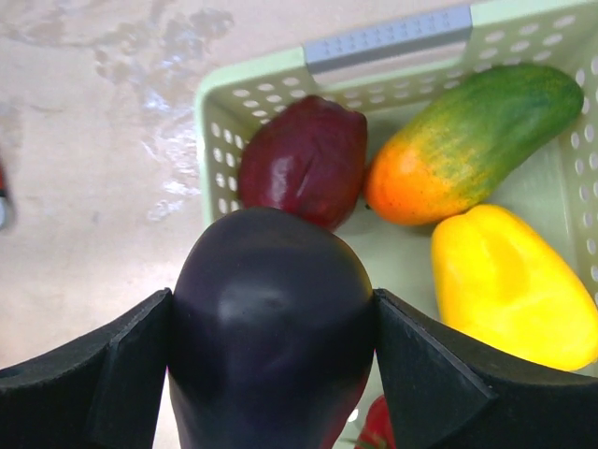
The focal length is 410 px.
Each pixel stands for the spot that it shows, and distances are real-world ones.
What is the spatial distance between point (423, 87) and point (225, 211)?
13.8cm

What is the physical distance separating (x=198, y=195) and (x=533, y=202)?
228 mm

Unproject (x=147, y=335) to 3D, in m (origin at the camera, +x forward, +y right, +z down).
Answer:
(0.109, -0.042, 0.031)

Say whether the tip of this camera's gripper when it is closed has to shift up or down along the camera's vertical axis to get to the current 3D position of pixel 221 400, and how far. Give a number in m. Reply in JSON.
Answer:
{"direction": "down", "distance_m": 0.021}

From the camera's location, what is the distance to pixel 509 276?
204 millimetres

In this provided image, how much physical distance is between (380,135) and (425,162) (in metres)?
0.06

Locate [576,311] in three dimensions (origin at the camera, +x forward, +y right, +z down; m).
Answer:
(0.190, 0.127, 0.040)

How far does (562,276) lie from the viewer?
0.20m

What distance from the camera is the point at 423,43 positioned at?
19.8cm

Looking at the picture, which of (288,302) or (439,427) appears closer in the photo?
(439,427)

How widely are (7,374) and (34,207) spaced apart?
337 millimetres

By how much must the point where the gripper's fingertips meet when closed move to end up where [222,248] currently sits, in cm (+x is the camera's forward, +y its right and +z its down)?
(-2.2, -1.4, -2.1)

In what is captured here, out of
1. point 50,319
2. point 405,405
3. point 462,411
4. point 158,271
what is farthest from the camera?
point 50,319

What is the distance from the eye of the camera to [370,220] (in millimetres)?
276

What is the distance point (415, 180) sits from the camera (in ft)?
0.73

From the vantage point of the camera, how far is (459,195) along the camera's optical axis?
0.732 feet

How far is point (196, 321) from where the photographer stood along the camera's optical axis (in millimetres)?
116

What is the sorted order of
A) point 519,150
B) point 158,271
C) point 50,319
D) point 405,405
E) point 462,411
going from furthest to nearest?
point 50,319, point 158,271, point 519,150, point 405,405, point 462,411

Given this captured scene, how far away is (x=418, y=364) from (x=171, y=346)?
75 millimetres

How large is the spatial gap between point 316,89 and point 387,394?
0.548 feet

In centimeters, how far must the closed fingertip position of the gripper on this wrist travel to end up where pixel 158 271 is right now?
19.7

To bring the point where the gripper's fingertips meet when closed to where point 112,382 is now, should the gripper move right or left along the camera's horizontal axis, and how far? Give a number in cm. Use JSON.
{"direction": "left", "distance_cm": 3.1}

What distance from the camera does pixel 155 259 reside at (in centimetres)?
31.7

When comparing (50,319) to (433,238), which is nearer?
(433,238)

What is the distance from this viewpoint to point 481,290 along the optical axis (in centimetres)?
20.7

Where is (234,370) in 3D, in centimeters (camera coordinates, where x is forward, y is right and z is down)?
(11.0, -1.8, 4.0)

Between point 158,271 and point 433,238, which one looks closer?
point 433,238
